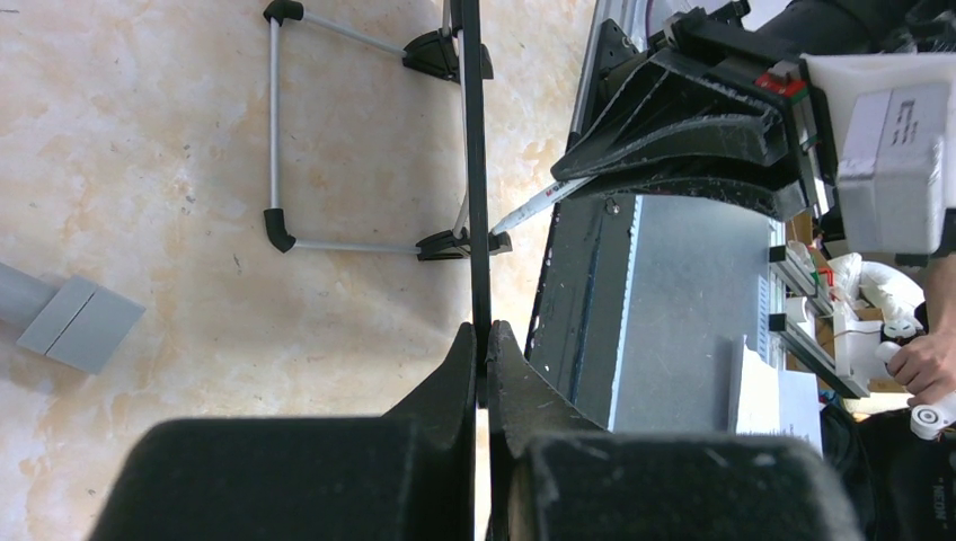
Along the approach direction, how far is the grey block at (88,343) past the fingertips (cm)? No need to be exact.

roughly 2cm

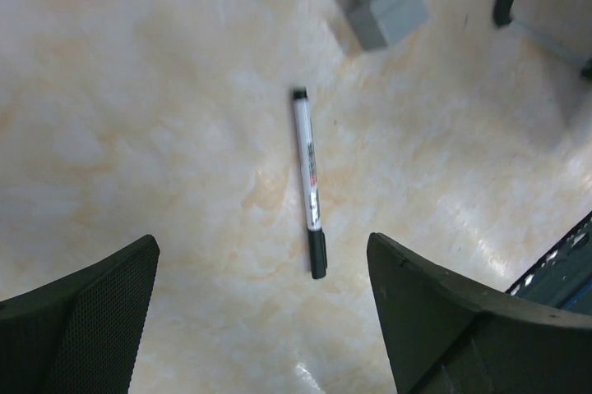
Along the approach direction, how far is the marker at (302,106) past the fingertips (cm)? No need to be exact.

roughly 12cm

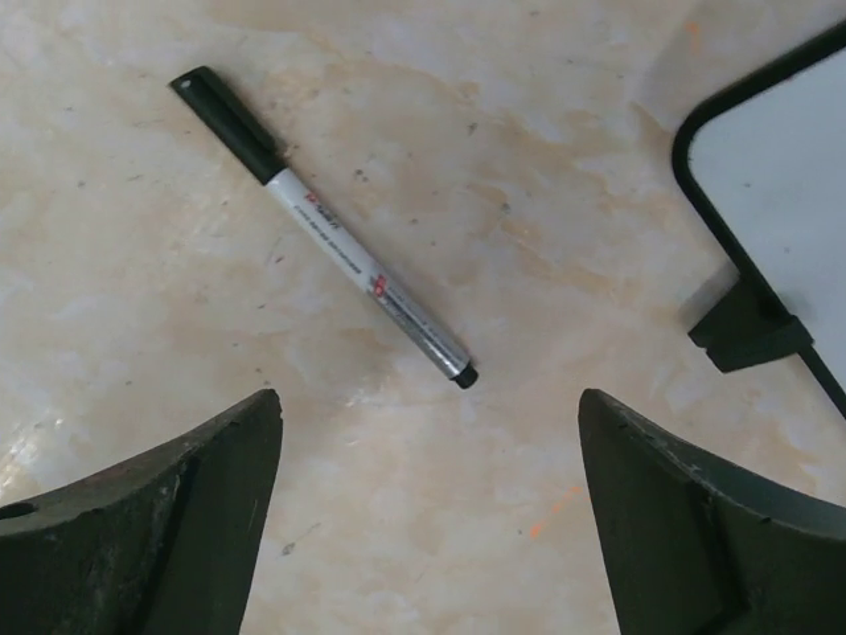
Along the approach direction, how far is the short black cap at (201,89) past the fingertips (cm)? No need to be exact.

roughly 9cm

